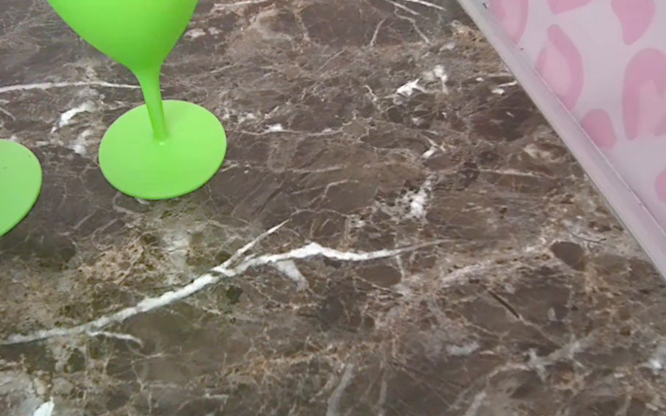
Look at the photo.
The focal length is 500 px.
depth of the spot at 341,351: 226 mm
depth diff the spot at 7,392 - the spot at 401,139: -110 mm
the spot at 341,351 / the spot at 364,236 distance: 60 mm
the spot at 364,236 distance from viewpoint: 263 mm
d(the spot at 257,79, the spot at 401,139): 104 mm
